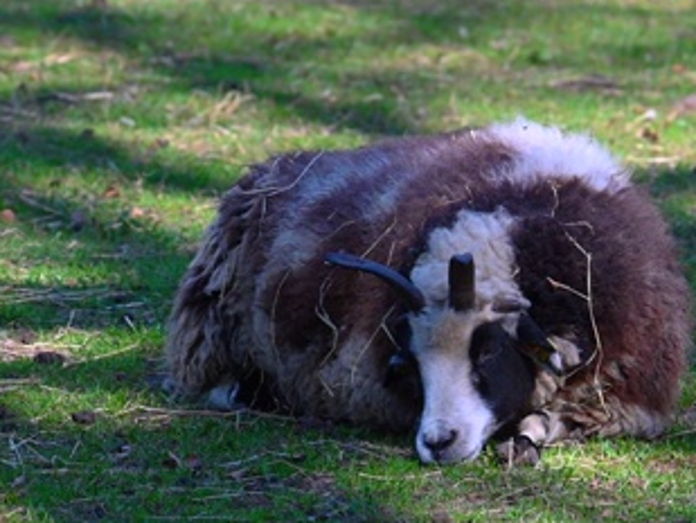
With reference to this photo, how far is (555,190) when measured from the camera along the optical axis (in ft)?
44.2

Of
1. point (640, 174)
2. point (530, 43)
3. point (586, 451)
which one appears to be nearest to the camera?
point (586, 451)

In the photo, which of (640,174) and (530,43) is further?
(530,43)

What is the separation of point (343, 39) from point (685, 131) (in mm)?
3829

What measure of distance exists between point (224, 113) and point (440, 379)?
10.4 meters

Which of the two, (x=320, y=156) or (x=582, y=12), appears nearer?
(x=320, y=156)

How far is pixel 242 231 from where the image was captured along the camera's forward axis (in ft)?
48.1

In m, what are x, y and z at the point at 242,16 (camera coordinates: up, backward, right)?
(1.68, -26.33, -0.73)

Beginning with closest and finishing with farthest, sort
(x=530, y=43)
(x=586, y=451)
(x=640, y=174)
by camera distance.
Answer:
(x=586, y=451) → (x=640, y=174) → (x=530, y=43)

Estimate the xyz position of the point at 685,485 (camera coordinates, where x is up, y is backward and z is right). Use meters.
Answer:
(-0.71, -12.23, 1.08)

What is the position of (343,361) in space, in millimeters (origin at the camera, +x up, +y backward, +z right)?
(-350, -13390, -16)

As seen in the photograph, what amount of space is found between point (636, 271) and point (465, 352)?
97cm

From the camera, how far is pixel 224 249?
14686 mm

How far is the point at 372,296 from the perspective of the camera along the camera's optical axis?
13284 mm

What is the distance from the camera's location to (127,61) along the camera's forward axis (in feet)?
80.6

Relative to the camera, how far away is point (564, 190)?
44.4ft

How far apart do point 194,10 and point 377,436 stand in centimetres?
1351

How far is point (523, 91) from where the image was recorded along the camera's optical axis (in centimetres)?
2382

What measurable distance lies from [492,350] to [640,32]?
1401 centimetres

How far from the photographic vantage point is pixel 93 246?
18.5m

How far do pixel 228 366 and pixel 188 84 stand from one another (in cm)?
960

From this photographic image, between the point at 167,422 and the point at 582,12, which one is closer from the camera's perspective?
the point at 167,422

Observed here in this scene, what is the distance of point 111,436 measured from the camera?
13300 millimetres
